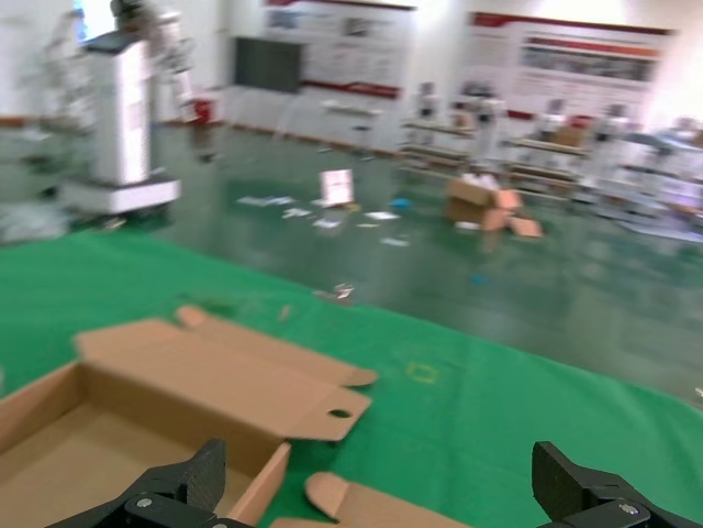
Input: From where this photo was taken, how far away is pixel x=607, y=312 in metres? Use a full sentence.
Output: From where the picture was taken, pixel x=607, y=312 is about 2.98 m away.
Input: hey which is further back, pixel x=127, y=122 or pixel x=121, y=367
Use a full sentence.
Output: Of pixel x=127, y=122 and pixel x=121, y=367, the camera is farther from pixel x=127, y=122.
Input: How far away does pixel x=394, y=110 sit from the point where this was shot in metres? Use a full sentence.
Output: Looking through the camera, pixel x=394, y=110 is about 5.75 m away.
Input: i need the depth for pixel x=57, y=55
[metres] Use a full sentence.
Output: Pixel x=57, y=55 is at a depth of 4.66 m.
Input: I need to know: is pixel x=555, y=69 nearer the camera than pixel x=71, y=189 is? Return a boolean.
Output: False
